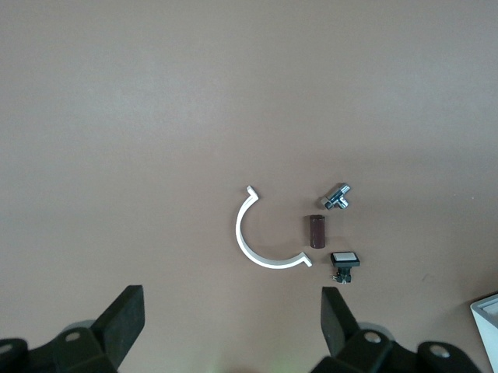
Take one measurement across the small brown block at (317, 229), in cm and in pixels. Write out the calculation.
Physical span ≈ 6.6 cm
Edge pixels: (317, 214), (317, 248)
Span in pixels = 248 - 214 = 34 px
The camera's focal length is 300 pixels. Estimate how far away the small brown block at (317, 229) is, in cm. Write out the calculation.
Depth = focal length × physical span / span in pixels = 300 × 6.6 / 34 = 58.2 cm
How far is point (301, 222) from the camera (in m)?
0.604
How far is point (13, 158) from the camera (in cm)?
58.9
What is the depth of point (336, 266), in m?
0.589
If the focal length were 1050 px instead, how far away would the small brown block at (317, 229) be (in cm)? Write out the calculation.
Depth = focal length × physical span / span in pixels = 1050 × 6.6 / 34 = 203.8 cm
